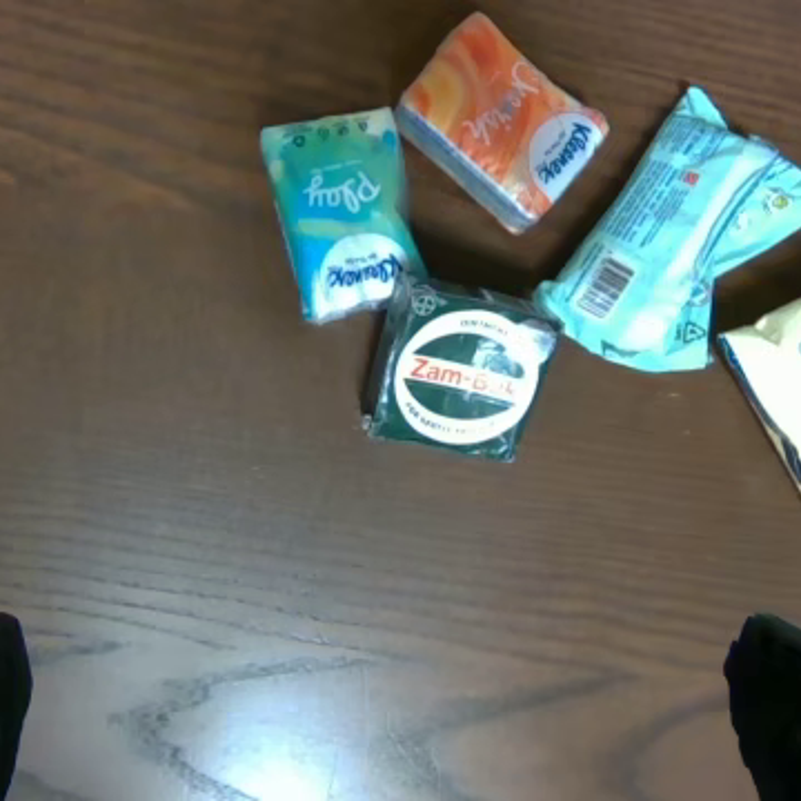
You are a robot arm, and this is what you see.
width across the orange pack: 0.073 metres
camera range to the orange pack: 0.283 metres
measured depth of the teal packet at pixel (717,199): 0.290 metres
